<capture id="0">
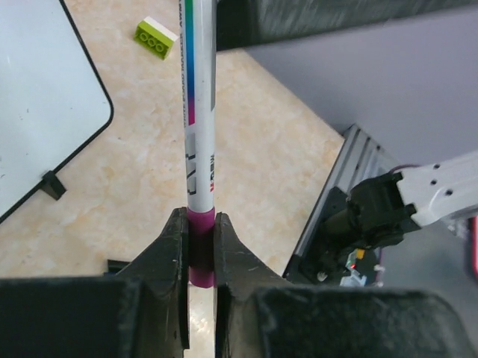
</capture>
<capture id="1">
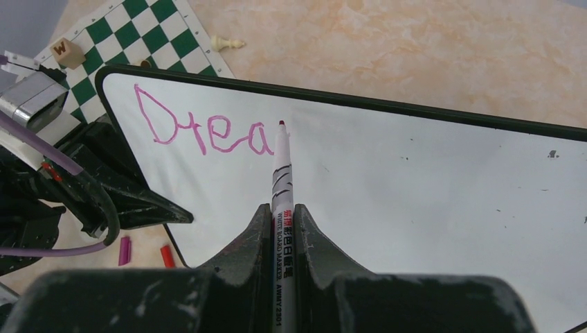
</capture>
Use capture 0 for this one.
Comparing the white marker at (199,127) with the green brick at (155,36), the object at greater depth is the green brick.
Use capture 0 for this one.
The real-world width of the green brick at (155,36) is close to 1.8 inches.
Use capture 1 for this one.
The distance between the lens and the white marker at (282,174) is 5.6 inches.
